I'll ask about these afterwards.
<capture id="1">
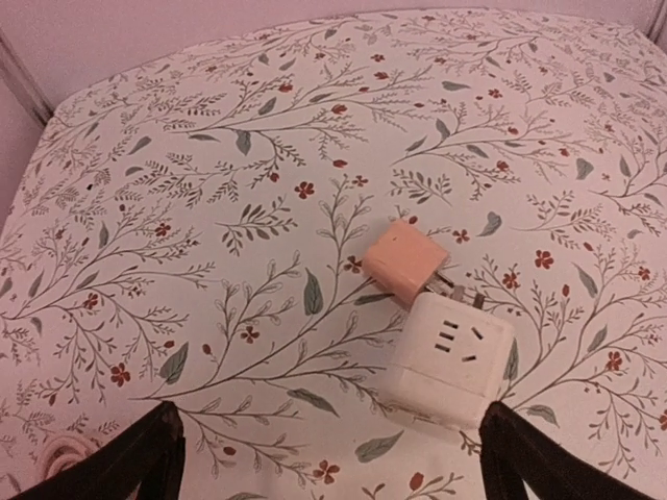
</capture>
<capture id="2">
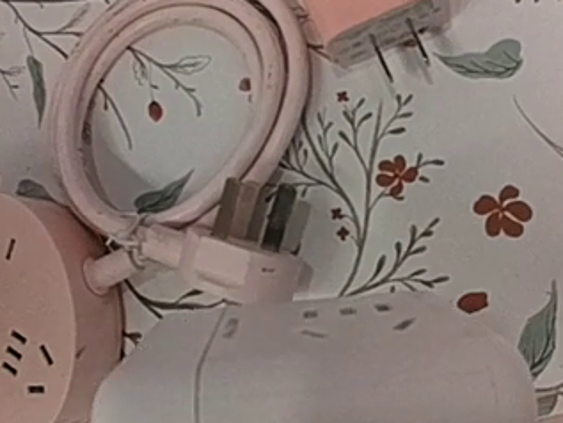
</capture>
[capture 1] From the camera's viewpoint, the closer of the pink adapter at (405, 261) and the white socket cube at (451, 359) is the white socket cube.
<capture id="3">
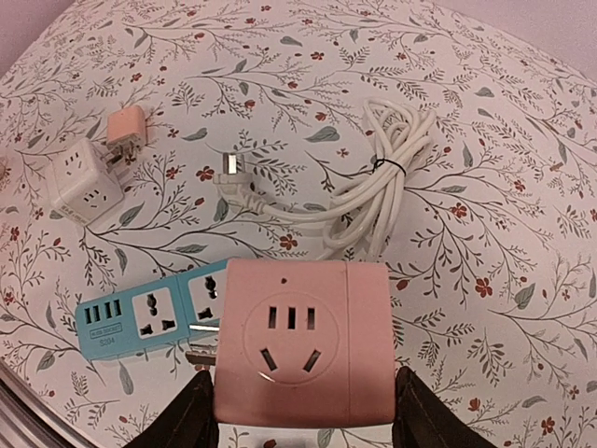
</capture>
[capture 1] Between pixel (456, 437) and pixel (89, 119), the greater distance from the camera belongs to pixel (89, 119).
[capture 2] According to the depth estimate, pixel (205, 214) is 19.8cm from the camera.
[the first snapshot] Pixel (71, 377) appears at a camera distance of 22.3cm.
